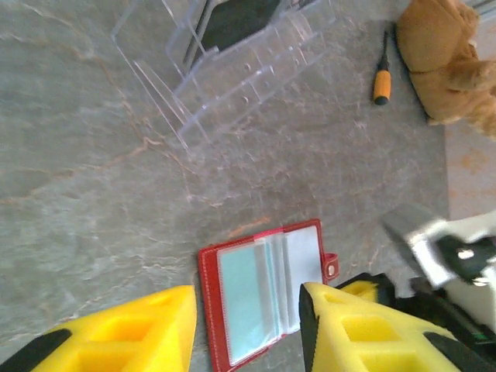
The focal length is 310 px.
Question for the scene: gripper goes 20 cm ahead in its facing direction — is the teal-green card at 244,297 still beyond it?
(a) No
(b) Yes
(a) No
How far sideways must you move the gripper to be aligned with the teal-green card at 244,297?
Left: 0.3 cm.
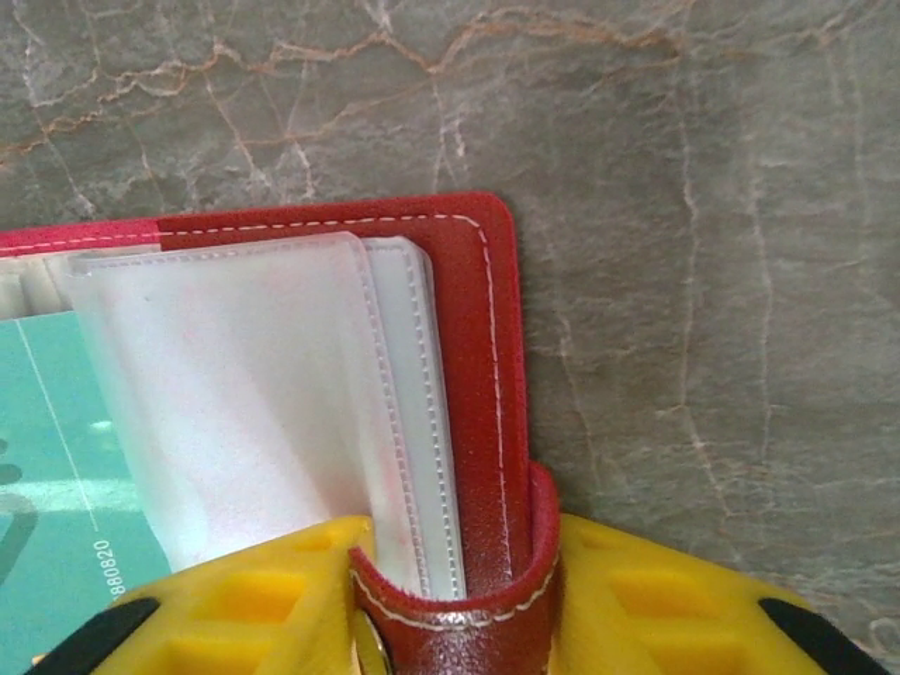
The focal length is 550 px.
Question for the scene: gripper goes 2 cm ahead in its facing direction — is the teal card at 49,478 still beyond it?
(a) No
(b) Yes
(a) No
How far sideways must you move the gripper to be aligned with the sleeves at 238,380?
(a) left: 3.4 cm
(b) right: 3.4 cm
(a) left: 3.4 cm
